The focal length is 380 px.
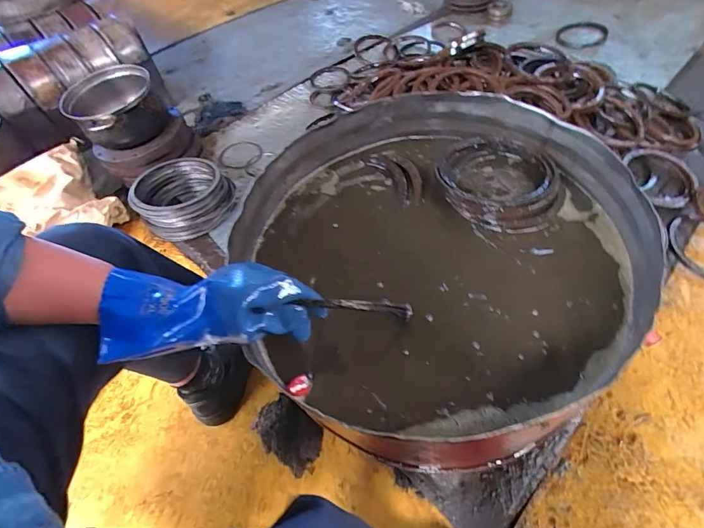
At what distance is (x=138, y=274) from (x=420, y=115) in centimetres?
52.7

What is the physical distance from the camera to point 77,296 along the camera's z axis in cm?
39.3

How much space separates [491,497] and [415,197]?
50.0 centimetres

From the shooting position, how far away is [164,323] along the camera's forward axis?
0.393 meters

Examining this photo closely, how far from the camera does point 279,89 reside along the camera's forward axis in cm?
151.3

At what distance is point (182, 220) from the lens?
978 mm

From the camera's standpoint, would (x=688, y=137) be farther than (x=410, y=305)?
Yes

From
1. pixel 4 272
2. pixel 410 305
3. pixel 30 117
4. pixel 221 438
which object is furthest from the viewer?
pixel 30 117

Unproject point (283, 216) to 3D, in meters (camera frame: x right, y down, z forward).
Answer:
(-0.112, -0.082, 0.641)

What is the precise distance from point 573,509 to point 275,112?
1.354 m

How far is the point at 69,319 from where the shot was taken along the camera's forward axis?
0.405 m

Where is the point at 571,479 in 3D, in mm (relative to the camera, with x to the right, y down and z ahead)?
(375, 363, 636)

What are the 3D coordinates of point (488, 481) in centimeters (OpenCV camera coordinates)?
(22.8, 35.6, 63.1)

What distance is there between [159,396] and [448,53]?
1254 millimetres

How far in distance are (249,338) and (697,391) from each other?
0.842 m

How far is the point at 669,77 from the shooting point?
1392 millimetres

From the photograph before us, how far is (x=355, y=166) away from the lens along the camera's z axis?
719 millimetres

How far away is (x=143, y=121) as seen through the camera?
1073 mm

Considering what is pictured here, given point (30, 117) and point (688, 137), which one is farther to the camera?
point (30, 117)

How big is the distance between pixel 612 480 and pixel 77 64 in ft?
6.173

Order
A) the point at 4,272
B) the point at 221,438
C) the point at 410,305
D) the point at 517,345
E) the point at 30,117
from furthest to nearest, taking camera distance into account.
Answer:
the point at 30,117 > the point at 221,438 > the point at 410,305 > the point at 517,345 > the point at 4,272

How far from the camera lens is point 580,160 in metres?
0.598

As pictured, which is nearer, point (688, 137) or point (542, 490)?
point (542, 490)
